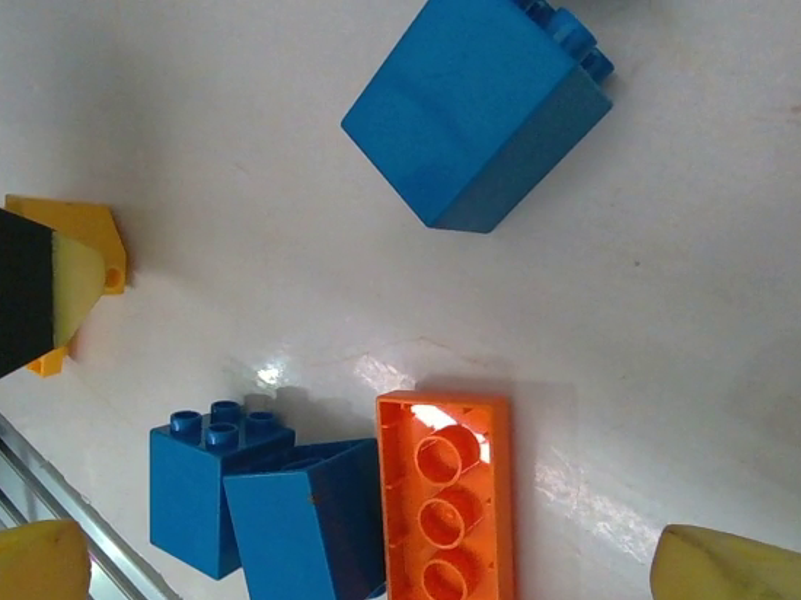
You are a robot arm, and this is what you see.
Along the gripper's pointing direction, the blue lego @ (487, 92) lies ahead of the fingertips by 44 millimeters.
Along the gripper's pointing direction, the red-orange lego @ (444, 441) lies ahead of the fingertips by 44 millimeters.
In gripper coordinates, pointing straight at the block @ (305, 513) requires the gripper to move down.
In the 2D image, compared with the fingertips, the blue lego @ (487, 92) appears higher.
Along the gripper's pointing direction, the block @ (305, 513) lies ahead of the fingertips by 39 millimeters.
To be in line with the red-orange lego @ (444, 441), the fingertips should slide 18 millimeters right.
